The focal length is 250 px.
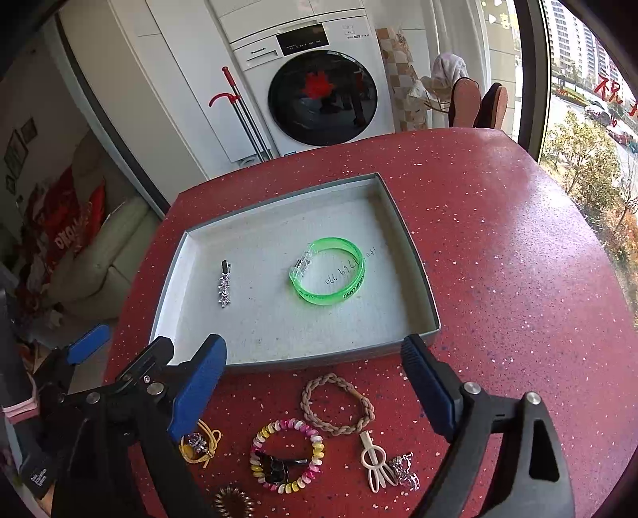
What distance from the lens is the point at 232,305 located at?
0.873 ft

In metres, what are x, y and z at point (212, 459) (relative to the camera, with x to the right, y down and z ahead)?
(-0.095, 0.180, 0.170)

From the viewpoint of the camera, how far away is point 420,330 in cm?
19.0

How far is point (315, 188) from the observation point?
29.8cm

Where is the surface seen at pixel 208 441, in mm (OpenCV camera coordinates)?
(-101, 165, 181)

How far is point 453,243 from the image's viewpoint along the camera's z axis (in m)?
0.233

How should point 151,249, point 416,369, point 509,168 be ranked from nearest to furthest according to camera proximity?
point 416,369 → point 509,168 → point 151,249

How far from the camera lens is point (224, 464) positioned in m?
0.165

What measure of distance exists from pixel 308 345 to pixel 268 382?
0.052 m

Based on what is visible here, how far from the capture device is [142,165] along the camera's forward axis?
2.660ft

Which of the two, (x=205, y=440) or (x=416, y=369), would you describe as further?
(x=205, y=440)

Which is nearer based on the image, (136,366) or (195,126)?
(136,366)

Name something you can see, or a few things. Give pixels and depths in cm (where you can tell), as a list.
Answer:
- grey tray (415,275): 20.6 cm
- star hair clip (223,283): 27.9 cm
- gem (200,442): 17.8 cm
- green bangle (327,275)
- braided brown band (337,402)
- red desk (519,278): 18.4 cm

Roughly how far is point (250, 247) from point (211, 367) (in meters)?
0.235

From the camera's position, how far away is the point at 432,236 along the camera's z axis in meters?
0.246

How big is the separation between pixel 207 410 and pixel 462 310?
0.263 m

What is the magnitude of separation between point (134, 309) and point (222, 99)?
3.403 feet

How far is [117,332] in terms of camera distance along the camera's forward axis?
0.314 metres
